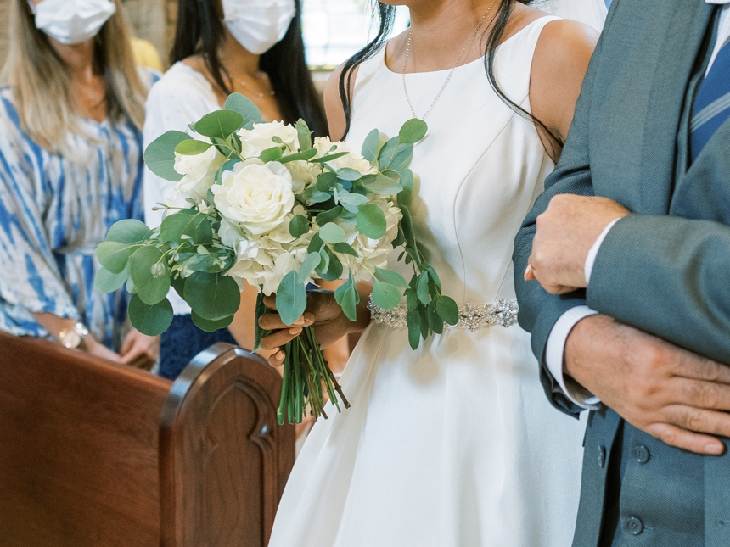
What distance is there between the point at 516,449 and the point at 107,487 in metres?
0.88

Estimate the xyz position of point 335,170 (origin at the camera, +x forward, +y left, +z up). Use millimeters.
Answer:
(1697, 34, 122)

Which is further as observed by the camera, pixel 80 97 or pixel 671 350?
pixel 80 97

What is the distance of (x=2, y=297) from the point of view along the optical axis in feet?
11.1

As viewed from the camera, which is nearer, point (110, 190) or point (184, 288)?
point (184, 288)

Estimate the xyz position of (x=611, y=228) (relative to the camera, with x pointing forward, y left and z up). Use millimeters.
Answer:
(1293, -225, 41)

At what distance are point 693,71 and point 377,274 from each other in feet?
1.60

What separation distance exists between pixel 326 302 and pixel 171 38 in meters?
4.41

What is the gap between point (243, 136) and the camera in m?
1.70

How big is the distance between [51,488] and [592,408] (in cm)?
140

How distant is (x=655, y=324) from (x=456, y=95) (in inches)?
28.5

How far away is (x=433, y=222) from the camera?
1.87 metres

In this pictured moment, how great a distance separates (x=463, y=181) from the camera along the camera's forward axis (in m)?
1.84

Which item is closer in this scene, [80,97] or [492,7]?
[492,7]

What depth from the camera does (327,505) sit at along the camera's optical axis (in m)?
1.90

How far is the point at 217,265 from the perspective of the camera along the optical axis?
1.66 metres

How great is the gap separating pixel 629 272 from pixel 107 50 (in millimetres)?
2504

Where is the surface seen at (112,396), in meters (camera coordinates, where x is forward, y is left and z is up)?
(2.40, 0.41, -0.20)

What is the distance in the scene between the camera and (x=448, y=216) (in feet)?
6.09

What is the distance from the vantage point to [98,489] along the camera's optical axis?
2456 millimetres

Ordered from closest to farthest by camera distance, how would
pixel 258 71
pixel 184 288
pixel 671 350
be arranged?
pixel 671 350 → pixel 184 288 → pixel 258 71

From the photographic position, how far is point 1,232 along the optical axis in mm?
3338

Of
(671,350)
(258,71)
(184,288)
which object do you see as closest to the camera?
(671,350)
